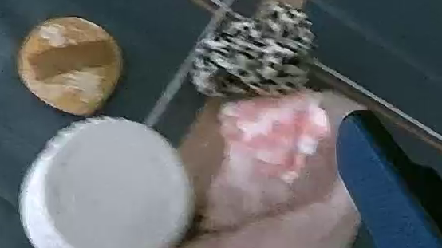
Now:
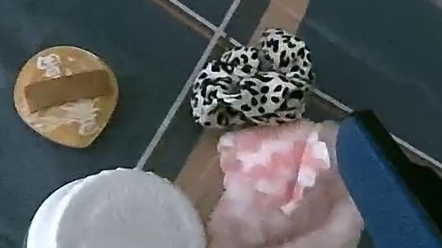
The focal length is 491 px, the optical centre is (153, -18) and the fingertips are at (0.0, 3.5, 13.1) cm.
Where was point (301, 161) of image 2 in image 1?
[302, 130]
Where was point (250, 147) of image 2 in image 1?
[251, 116]
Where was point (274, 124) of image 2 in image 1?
[274, 92]
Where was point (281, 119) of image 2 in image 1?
[281, 87]
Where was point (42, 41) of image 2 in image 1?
[48, 13]
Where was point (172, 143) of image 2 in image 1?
[175, 114]
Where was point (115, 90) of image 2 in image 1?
[118, 59]
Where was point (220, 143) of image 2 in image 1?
[221, 112]
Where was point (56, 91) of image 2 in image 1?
[60, 60]
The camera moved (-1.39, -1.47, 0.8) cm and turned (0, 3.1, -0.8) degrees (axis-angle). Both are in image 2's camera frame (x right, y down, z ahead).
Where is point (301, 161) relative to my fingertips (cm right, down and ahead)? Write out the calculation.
Same point in image 1: (302, 130)
Lens distortion: too large to triangulate
Depth ≈ 22.9 cm
Right of the camera ≈ 7.5 cm
Down from the camera ≈ 9.1 cm
From the fingertips = (right, down, depth) - fingertips = (7.5, 9.1, 22.9) - (0.0, 3.5, 13.1) = (7.5, 5.6, 9.8) cm
If I closed now, would that point be between the fingertips? no
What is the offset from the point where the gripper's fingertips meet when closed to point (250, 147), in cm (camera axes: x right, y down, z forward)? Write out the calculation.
Same point in image 1: (251, 116)
Lens distortion: too large to triangulate
Depth ≈ 24.3 cm
Right of the camera ≈ 5.1 cm
Down from the camera ≈ 8.6 cm
From the fingertips = (right, down, depth) - fingertips = (5.1, 8.6, 24.3) - (0.0, 3.5, 13.1) = (5.1, 5.1, 11.2) cm
If I closed now, would that point be between the fingertips? no
